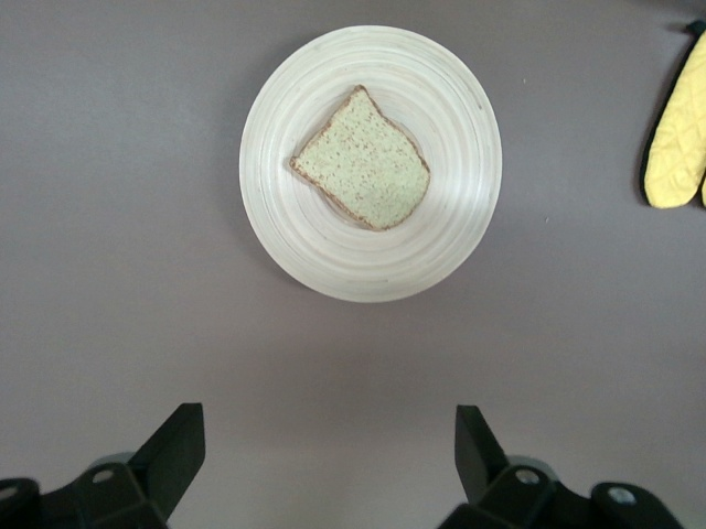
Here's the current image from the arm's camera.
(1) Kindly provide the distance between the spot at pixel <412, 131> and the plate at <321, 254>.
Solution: 17.9 cm.
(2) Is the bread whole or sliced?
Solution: A single slice
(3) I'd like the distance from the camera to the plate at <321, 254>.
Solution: 50.9 cm.
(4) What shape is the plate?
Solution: Round
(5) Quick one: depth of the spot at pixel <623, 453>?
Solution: 70.1 cm.
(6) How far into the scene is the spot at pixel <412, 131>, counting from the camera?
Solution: 50.1 cm.
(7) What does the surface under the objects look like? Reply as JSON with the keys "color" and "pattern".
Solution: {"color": "gray", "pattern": "plain"}
